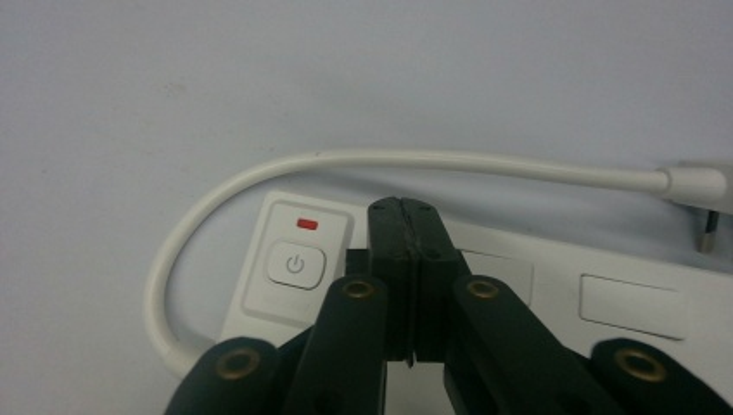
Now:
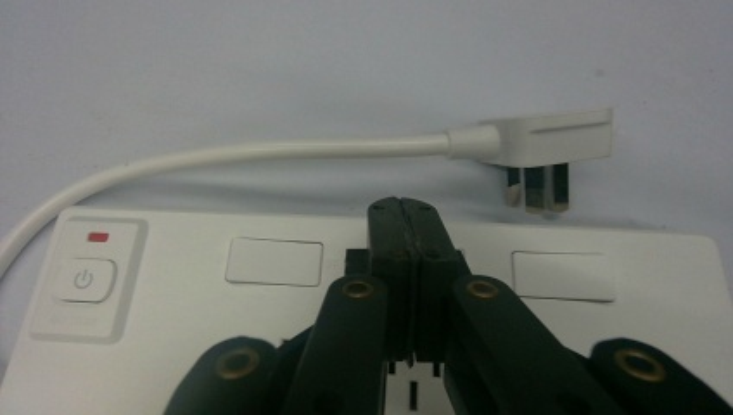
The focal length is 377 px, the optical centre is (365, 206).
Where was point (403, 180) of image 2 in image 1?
[584, 209]
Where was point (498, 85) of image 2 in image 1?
[688, 124]
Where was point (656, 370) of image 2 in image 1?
on the gripper
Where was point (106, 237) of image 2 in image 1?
[315, 226]
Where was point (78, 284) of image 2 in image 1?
[290, 268]
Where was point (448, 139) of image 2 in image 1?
[667, 177]
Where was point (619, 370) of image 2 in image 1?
on the gripper
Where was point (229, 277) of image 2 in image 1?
hidden
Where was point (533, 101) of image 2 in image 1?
[727, 145]
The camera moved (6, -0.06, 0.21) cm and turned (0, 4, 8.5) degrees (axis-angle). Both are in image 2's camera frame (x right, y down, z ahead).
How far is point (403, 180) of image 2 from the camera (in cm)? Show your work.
Match in image 1: (584, 209)
Lens distortion: small
With the camera's turn undone = (584, 209) rotated by (0, -4, -8.5) degrees = (548, 180)
Disparity in x = 548 - 403 = 145 px
Pixels from centre = 548 - 365 = 183 px
Depth = (focal length * move right - pixels from centre * move ahead) / disparity = (377 * 6 - 183 * 0.21) / 145 = (2262 - 38.43) / 145 = 2223.57 / 145 = 15.3 cm
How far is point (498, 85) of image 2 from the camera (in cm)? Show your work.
Match in image 1: (688, 124)
Lens distortion: small
With the camera's turn undone = (688, 124) rotated by (0, -4, -8.5) degrees = (630, 86)
Disparity in x = 630 - 498 = 132 px
Pixels from centre = 630 - 365 = 265 px
Depth = (focal length * move right - pixels from centre * move ahead) / disparity = (377 * 6 - 265 * 0.21) / 132 = (2262 - 55.65) / 132 = 2206.35 / 132 = 16.7 cm
